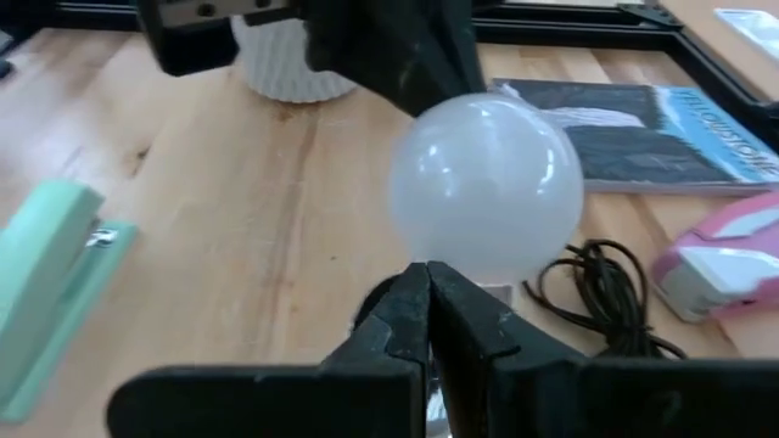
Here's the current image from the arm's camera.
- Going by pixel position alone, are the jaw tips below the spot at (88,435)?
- No.
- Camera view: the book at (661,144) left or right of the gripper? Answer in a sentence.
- With the gripper as reference, the book at (661,144) sits to the right.
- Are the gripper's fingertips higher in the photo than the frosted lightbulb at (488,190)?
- No.
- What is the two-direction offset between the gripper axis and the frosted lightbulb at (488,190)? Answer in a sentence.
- The in-plane displacement from the gripper axis to the frosted lightbulb at (488,190) amounts to 0.020 m to the right and 0.021 m up.
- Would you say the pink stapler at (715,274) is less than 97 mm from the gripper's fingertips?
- No
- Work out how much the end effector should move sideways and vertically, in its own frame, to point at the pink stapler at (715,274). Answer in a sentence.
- The sideways and vertical offset from the gripper's axis to the pink stapler at (715,274) is 0.169 m to the right and 0.050 m down.
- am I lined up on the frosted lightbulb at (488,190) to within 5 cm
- Yes
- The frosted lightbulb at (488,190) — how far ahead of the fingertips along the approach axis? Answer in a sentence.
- Depth-wise, along the approach, the frosted lightbulb at (488,190) lies in front of the fingers by 0.021 m.
